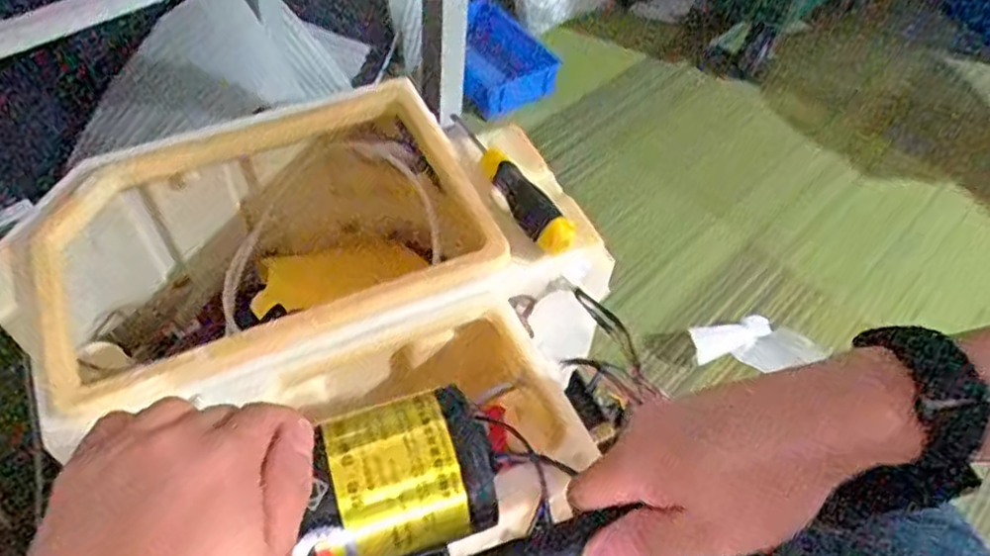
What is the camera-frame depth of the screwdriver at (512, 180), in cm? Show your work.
Edge pixels: (450, 117), (567, 249)
Real size across the line of sight ≈ 13.1 cm
Size in pixels = √((567 − 450)² + (249 − 117)²) = 176 px
Focal length ≈ 710 px
Depth = focal length × real size / size in pixels = 710 × 13.1 / 176 = 52.8 cm
